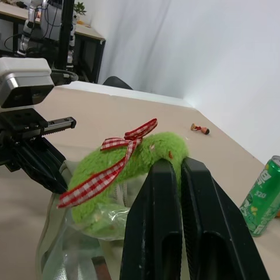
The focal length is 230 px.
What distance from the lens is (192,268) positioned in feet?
0.219

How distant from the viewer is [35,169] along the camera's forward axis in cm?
20.9

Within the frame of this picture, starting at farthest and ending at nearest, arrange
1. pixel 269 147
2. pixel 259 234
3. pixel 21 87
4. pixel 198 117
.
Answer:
pixel 198 117
pixel 269 147
pixel 259 234
pixel 21 87

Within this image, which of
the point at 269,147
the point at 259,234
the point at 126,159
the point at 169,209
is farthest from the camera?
the point at 269,147

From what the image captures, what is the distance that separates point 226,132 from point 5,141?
75.3cm

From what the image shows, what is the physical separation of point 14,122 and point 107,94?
61.3cm

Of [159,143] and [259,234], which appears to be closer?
[159,143]

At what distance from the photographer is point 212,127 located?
2.769 ft

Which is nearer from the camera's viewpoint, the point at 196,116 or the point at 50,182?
the point at 50,182

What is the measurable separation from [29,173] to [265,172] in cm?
33.8

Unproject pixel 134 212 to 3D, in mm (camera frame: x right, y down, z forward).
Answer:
(-1, 22, 70)

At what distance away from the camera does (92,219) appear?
5.39 inches

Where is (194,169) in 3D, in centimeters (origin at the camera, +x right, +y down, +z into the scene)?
(1.9, 1.1, 8.1)

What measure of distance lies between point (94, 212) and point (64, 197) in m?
0.020

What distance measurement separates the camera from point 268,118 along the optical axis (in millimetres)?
685

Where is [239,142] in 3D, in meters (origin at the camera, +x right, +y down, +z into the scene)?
(0.342, 0.009, 0.771)

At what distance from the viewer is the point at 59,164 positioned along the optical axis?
0.219 meters

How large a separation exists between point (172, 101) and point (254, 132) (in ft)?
1.236

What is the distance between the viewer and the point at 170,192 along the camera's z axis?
0.070 meters

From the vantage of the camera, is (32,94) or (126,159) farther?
(32,94)

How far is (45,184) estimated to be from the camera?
21.1 cm

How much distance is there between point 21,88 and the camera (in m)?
0.193

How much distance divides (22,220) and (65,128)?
14.1 centimetres
